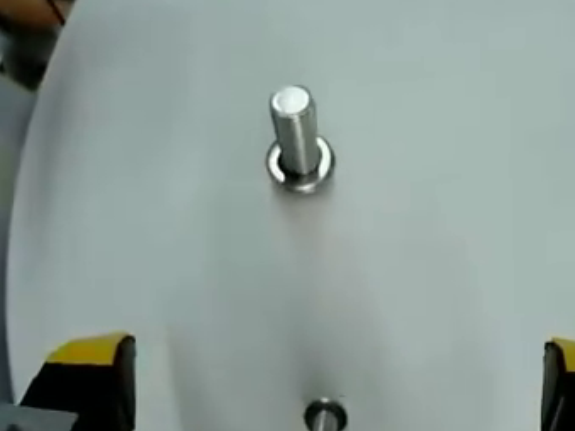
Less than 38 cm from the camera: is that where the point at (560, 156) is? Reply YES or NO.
YES.
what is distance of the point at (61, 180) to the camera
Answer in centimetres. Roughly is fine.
23 cm.
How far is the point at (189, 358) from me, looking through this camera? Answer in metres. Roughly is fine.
0.17 m.
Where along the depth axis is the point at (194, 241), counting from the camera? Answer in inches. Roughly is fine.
8 in.
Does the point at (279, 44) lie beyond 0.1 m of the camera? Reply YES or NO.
YES.
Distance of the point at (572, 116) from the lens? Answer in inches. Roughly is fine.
8 in.
